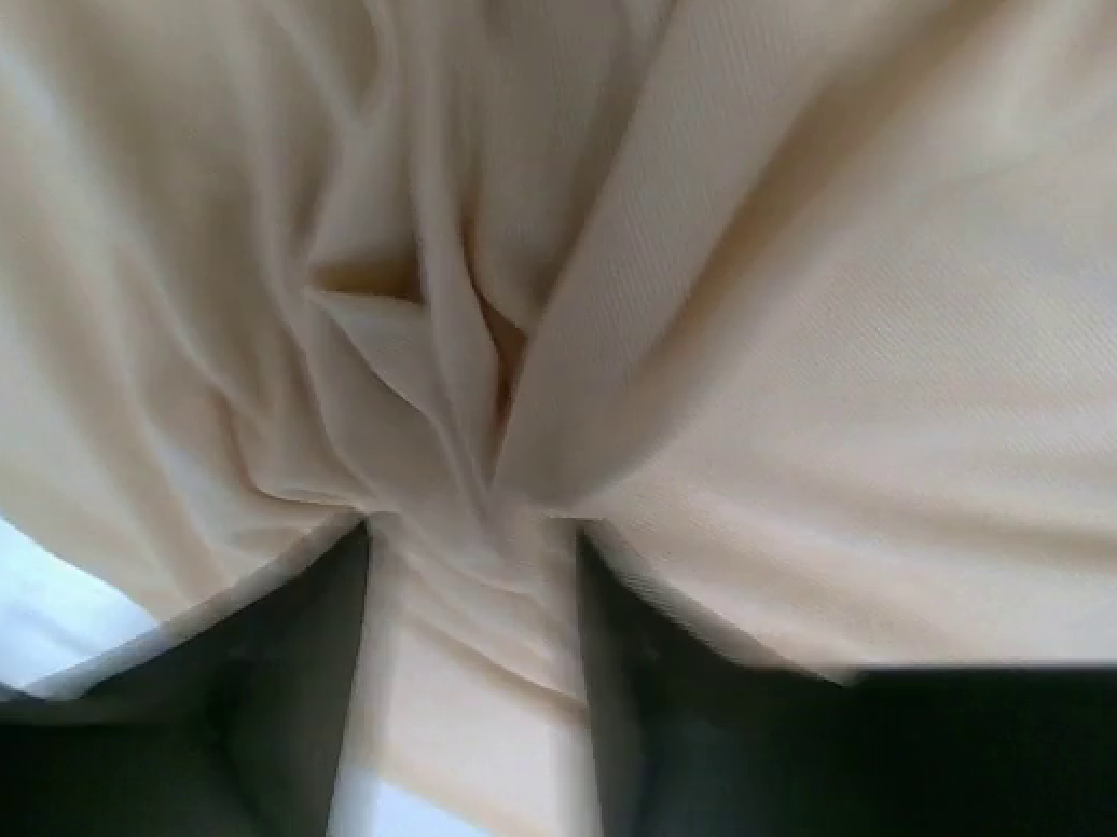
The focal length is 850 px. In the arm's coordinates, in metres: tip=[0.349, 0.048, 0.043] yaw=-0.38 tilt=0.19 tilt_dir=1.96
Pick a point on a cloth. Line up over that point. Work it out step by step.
Cloth: at (762, 242)
Going straight down, the gripper lands at: (494, 416)
Offset right in the picture: about 0.045 m
Offset up in the picture: about 0.045 m
Picture right, in the arm's axes = (cos(yaw), sin(yaw)) = (cos(-0.38), sin(-0.38)) = (0.929, -0.371)
Picture up, in the arm's axes = (-sin(yaw), cos(yaw)) = (0.371, 0.929)
Move = offset right * picture right + offset up * picture up = 0.045 * (0.929, -0.371) + 0.045 * (0.371, 0.929) = (0.058, 0.025) m
Target = tip + move = (0.349, 0.048) + (0.058, 0.025) = (0.407, 0.073) m
Distance to move = sqrt(0.058^2 + 0.025^2) = 0.063 m
Lined up already (within 0.02 m)? 0.063 >= 0.02, so no
